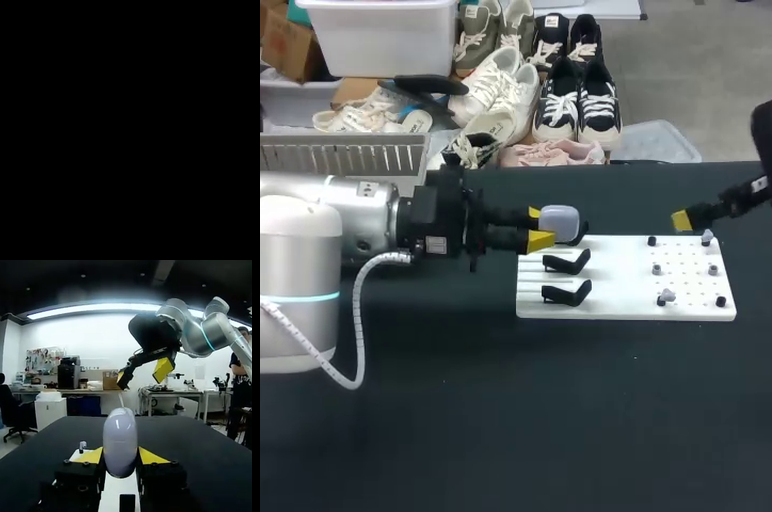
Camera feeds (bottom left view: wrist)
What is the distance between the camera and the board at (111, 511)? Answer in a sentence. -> The depth is 157 millimeters.
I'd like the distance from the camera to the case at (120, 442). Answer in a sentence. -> The camera is 88 millimeters from the case at (120, 442).
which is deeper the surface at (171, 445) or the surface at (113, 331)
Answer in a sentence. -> The surface at (113, 331) is more distant.
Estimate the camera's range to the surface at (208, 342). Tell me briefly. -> Roughly 371 millimeters from the viewpoint.
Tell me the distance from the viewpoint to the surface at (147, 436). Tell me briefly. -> 490 millimeters or so.
